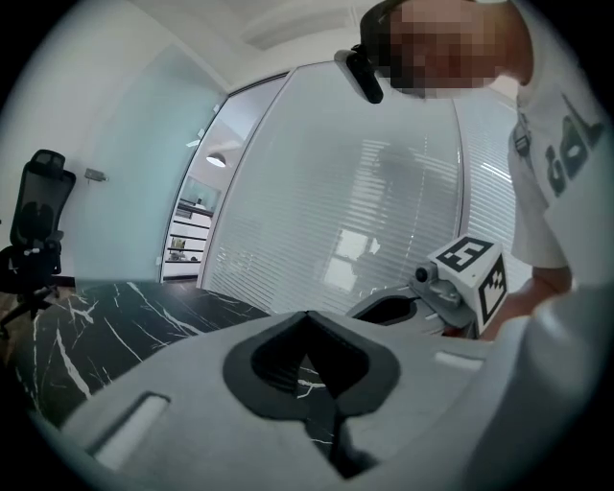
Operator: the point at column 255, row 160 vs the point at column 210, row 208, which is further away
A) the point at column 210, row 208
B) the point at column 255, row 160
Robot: A) the point at column 210, row 208
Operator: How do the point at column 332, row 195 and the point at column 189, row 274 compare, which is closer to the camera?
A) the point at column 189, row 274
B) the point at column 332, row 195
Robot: B) the point at column 332, row 195
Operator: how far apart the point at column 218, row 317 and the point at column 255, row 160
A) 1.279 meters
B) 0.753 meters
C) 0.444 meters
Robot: B) 0.753 meters
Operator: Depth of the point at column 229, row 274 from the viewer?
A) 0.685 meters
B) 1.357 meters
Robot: A) 0.685 meters
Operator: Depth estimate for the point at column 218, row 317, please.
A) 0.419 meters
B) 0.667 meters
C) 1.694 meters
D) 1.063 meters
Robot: A) 0.419 meters
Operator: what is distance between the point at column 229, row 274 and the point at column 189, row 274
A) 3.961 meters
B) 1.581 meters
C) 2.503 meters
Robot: B) 1.581 meters
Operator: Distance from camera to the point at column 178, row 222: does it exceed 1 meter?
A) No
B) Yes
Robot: B) Yes
